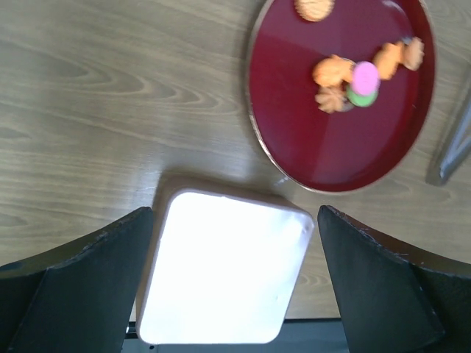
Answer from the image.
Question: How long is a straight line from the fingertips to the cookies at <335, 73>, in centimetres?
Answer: About 28.7cm.

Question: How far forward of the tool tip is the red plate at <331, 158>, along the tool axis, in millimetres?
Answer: About 199mm.

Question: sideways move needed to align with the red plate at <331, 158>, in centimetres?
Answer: Right 13.8cm.

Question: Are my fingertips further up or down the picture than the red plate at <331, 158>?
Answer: Down.

